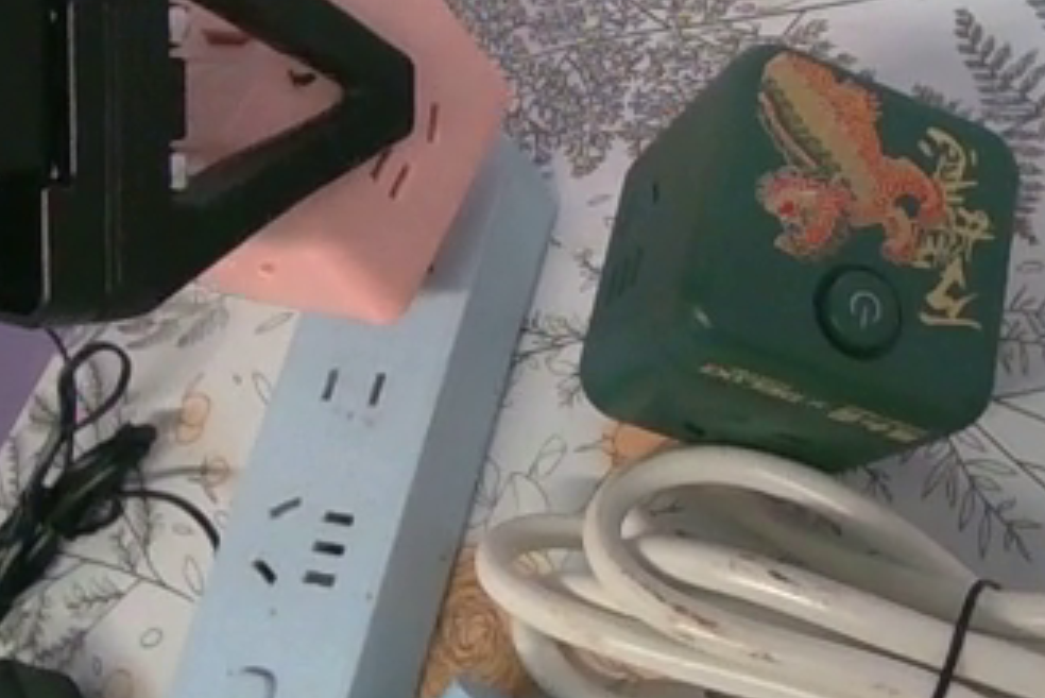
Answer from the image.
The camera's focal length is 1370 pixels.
**Question:** Is the dark green cube socket located at (814, 234) less broad than 3 centimetres? Return JSON.
**Answer:** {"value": false}

**Question:** Left or right: in which direction does the dark green cube socket located at (814, 234) need to move to be horizontally centred, with the camera kept still? Return JSON.
**Answer:** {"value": "left"}

